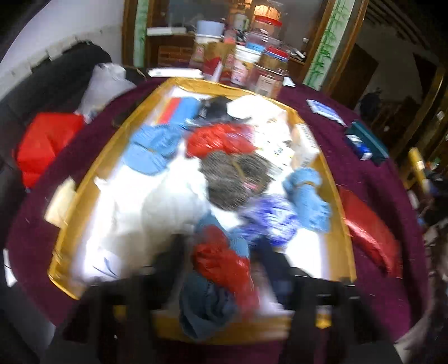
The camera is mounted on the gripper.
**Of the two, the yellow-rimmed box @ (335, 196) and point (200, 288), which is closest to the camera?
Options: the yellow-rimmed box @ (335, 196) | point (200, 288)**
point (200, 288)

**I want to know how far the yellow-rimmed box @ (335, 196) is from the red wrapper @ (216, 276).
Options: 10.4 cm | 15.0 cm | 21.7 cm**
15.0 cm

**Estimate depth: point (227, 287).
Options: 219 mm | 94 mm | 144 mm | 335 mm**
94 mm

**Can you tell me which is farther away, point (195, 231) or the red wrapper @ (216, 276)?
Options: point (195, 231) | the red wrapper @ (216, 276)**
point (195, 231)

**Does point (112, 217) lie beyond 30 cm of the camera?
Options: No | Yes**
No

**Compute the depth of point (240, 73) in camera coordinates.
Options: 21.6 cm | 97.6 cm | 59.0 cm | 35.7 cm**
35.7 cm

